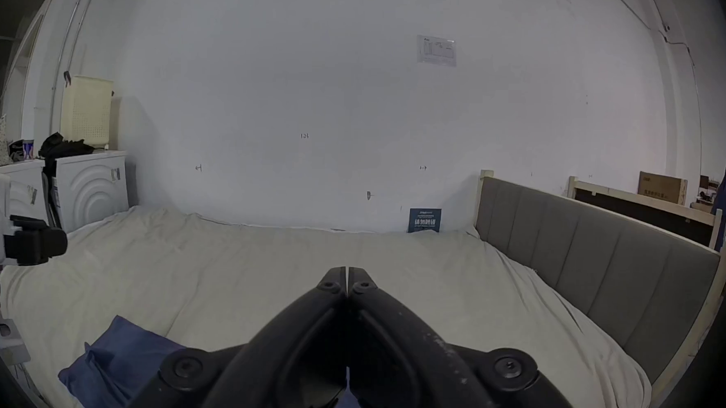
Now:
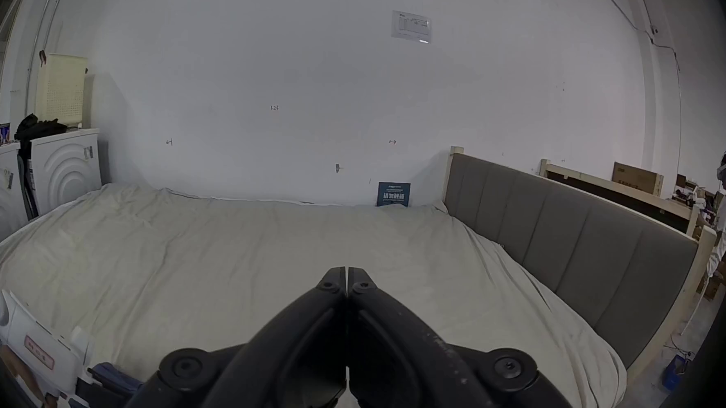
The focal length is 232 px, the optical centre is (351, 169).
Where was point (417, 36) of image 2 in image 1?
[442, 59]
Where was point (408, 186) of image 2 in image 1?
[439, 211]
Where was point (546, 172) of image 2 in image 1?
[575, 190]
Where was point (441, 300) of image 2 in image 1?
[477, 328]
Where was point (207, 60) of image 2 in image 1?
[236, 88]
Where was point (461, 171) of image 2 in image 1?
[492, 195]
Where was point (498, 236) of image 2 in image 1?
[531, 260]
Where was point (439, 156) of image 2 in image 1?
[469, 180]
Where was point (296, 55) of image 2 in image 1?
[324, 83]
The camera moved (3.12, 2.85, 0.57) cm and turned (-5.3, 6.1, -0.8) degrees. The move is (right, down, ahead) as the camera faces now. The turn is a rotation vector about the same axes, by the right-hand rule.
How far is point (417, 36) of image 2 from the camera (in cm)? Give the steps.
Match in image 1: (442, 59)
Lens distortion: too large to triangulate
Depth ~ 109.2 cm
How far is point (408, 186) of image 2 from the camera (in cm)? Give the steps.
Match in image 1: (439, 211)
Lens distortion: small
With the camera's turn undone = (439, 211) rotated by (5.3, -6.1, 0.8) degrees = (410, 189)
Shift in y = 189 - 186 = 3 px, too small to triangulate
Depth ~ 124.4 cm
